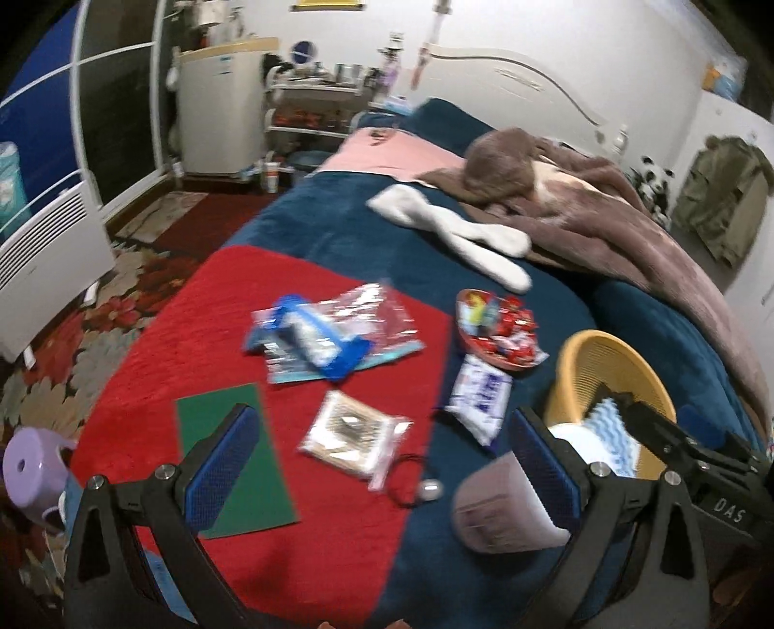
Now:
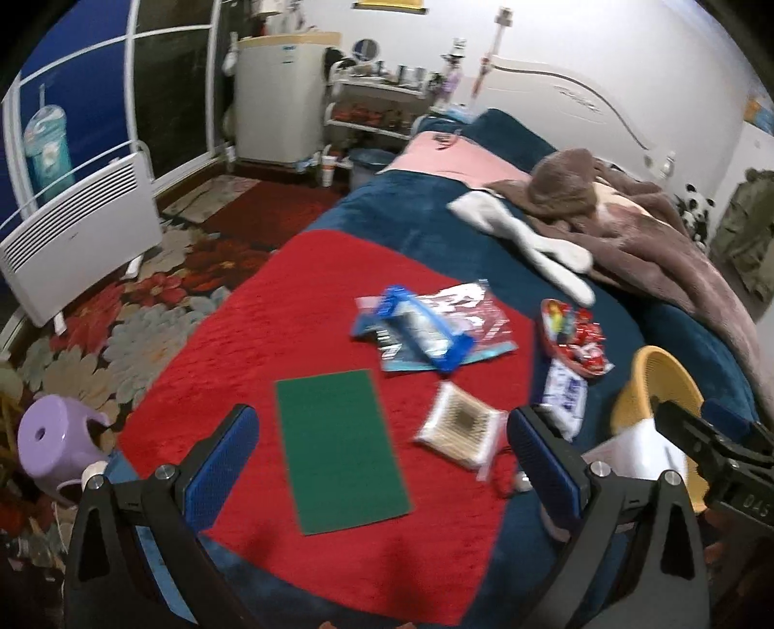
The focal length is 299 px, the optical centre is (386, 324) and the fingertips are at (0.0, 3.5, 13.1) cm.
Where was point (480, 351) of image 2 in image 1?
[378, 354]
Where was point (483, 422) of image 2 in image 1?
[373, 430]
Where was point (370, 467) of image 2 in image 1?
[253, 477]
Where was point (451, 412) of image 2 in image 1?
[336, 422]
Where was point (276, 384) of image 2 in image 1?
[177, 402]
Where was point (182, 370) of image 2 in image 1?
[110, 395]
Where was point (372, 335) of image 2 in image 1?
[261, 348]
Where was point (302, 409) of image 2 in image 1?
[197, 424]
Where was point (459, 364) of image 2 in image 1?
[352, 370]
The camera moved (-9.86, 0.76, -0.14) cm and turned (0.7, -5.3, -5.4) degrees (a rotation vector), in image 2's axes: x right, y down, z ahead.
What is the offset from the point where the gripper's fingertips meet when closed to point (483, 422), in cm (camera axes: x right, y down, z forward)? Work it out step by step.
Same point in image 1: (373, 430)
Lens distortion: too large to triangulate
Depth by eye ≈ 28.8 cm
Right of the camera ≈ 10.1 cm
Down from the camera ≈ 10.2 cm
From the fingertips = (right, down, depth) − fingertips = (10.1, 10.2, 28.8) − (0.0, 3.5, 13.1) = (10.1, 6.7, 15.7) cm
Would the fingertips close on that exact spot? no
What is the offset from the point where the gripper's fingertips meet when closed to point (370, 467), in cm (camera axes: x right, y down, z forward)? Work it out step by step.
Same point in image 1: (253, 477)
Lens distortion: too large to triangulate
Depth by eye ≈ 24.1 cm
Right of the camera ≈ -1.4 cm
Down from the camera ≈ 12.6 cm
From the fingertips = (right, down, depth) − fingertips = (-1.4, 12.6, 24.1) − (0.0, 3.5, 13.1) = (-1.4, 9.1, 11.0) cm
Would the fingertips close on that exact spot? no
